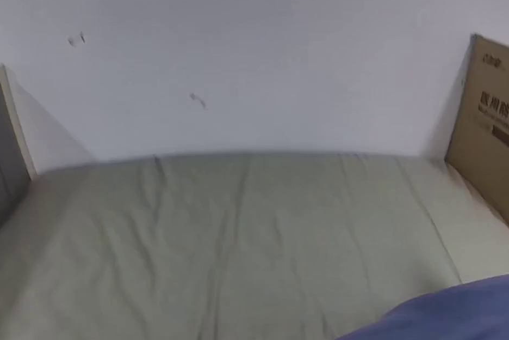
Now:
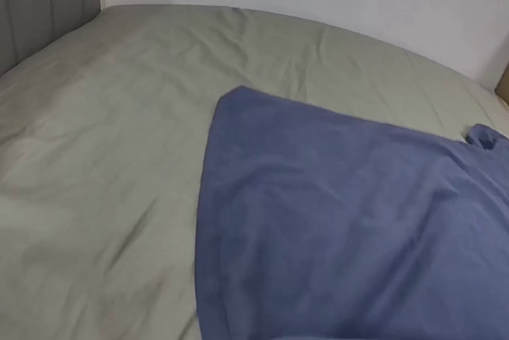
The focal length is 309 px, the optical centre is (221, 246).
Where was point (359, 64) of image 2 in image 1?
[280, 225]
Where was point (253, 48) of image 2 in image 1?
[164, 248]
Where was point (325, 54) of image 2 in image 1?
[242, 226]
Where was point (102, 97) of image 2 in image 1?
out of view
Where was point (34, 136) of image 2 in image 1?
out of view
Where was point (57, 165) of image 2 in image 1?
out of view
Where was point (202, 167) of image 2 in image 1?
out of view
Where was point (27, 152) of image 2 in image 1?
out of view
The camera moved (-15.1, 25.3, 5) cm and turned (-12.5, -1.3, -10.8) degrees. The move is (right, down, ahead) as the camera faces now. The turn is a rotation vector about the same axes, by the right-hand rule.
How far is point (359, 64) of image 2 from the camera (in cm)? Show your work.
Match in image 1: (280, 225)
Lens distortion: too large to triangulate
Estimated depth ~ 57.5 cm
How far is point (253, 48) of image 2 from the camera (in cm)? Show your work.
Match in image 1: (164, 248)
Lens distortion: too large to triangulate
Estimated depth ~ 54.3 cm
